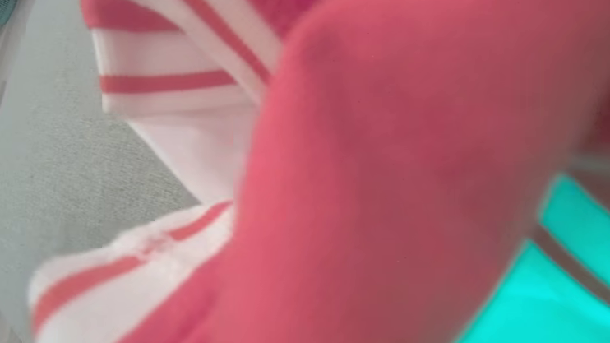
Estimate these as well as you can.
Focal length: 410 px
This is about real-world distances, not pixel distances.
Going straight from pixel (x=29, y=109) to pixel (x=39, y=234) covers thirteen centimetres.
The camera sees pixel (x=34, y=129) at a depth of thirty-three centimetres.
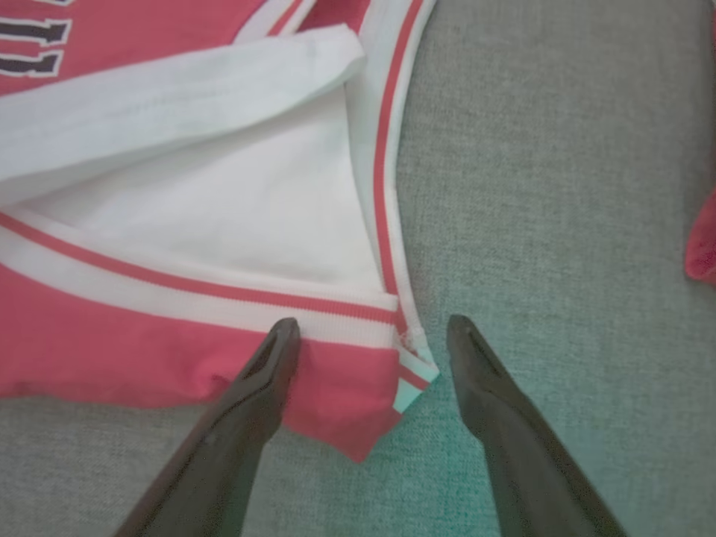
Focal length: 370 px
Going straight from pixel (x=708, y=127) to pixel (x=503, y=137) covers eight centimetres.
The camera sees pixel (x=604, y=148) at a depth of thirteen centimetres.
